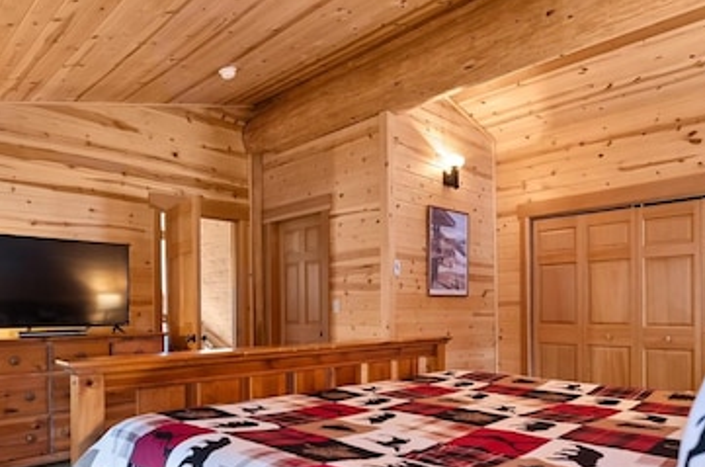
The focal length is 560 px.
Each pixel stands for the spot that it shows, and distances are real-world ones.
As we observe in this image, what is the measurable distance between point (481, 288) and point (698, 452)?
4297mm

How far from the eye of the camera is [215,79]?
427 cm

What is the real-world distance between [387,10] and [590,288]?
2889 millimetres

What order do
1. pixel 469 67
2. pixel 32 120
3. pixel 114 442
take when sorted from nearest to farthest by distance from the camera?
pixel 114 442 < pixel 469 67 < pixel 32 120

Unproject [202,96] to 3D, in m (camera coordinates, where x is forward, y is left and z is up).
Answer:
(4.71, 1.24, 1.10)

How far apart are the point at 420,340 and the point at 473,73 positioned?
165cm

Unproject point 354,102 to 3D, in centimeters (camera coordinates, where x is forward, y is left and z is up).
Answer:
(428, -1, 94)

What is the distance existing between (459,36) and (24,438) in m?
3.78

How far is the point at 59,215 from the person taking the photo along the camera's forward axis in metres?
4.28

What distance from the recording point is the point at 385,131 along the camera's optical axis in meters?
4.29

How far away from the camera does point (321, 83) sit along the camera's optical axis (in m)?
4.56

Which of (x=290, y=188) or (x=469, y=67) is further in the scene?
(x=290, y=188)

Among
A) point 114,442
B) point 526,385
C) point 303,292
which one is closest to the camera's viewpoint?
point 114,442

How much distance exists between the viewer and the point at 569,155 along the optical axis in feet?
16.3

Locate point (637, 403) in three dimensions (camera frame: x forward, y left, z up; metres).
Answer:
(2.10, -1.07, -0.65)

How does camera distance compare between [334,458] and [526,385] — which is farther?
[526,385]

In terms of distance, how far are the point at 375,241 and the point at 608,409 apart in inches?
98.9

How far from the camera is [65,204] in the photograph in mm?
4318

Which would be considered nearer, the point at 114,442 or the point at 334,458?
the point at 334,458

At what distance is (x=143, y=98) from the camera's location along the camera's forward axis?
4.55 m

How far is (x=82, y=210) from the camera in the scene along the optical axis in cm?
440

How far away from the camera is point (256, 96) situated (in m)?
4.96

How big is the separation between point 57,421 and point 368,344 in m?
2.39
